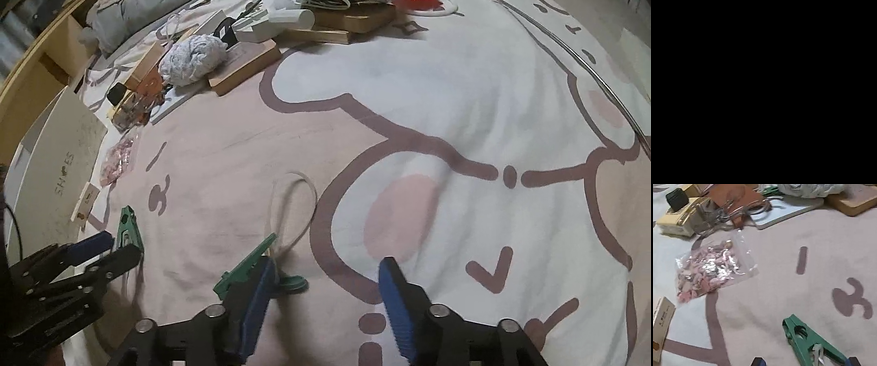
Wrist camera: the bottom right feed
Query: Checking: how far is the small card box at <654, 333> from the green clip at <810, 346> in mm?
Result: 127 mm
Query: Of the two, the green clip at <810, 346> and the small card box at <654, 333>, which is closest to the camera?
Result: the green clip
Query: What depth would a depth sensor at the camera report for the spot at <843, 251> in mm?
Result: 156 mm
